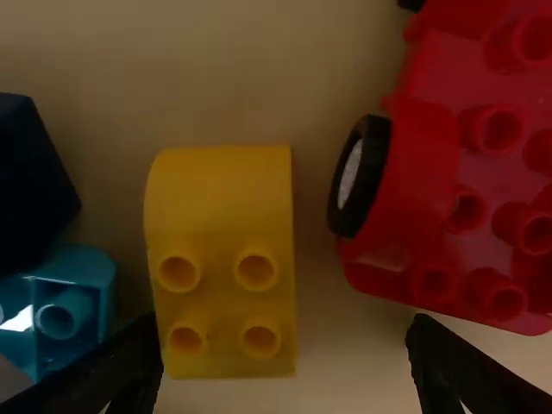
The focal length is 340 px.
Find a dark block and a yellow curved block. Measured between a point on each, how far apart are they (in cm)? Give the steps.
Dark block: at (29, 185), depth: about 7.2 cm
Yellow curved block: at (226, 260), depth: about 7.1 cm
Gap across the image: about 4.5 cm
Depth gap = 7.2 - 7.1 = 0.1 cm
Straight-line distance = sqrt(gap across the image^2 + depth gap^2) = sqrt(4.5^2 + 0.1^2) = 4.5 cm
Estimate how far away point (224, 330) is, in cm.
7.5
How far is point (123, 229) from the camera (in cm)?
9.4
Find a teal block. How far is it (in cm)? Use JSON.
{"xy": [64, 307], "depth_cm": 7.7}
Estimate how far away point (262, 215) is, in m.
0.070
